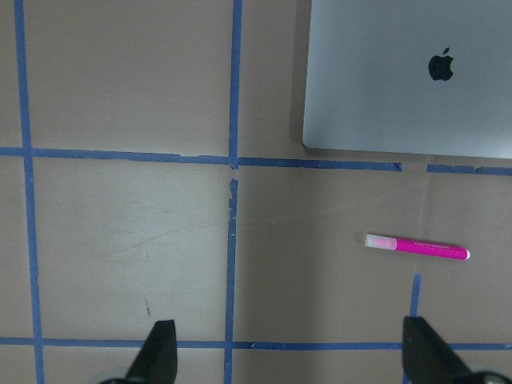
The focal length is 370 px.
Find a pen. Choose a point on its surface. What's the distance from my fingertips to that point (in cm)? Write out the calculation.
Where the fingertips would meet: pixel (286, 326), depth ≈ 16.0 cm
Pen: pixel (415, 246), depth ≈ 46.4 cm
Ahead = object depth - fingertip depth = 46.4 - 16.0 = 30.4 cm
Right of the fingertips ≈ 18.4 cm
Down from the fingertips ≈ 0.9 cm
Straight-line distance = √(ahead² + right² + down²) = √(30.4² + 18.4² + 0.9²) = 35.5 cm
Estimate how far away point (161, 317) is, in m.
0.472
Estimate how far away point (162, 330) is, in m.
0.136
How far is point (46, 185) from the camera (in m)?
0.439
